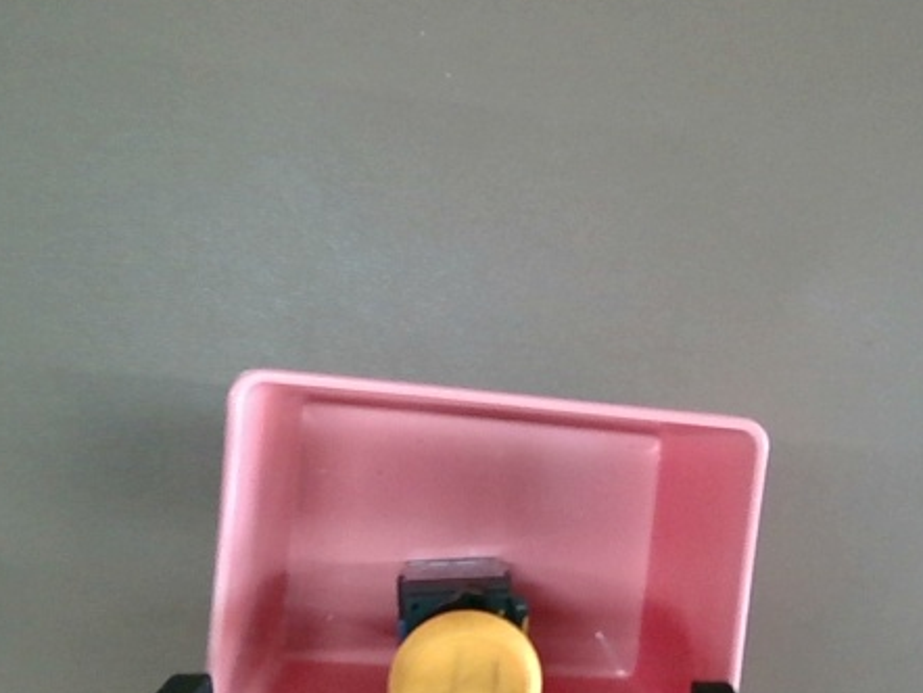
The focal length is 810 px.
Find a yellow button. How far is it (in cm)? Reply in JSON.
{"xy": [468, 679], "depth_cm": 20.5}
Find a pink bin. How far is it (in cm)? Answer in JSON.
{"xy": [621, 508], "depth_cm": 29.0}
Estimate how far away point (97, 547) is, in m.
0.269
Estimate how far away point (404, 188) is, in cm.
27.6
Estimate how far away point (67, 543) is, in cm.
26.8
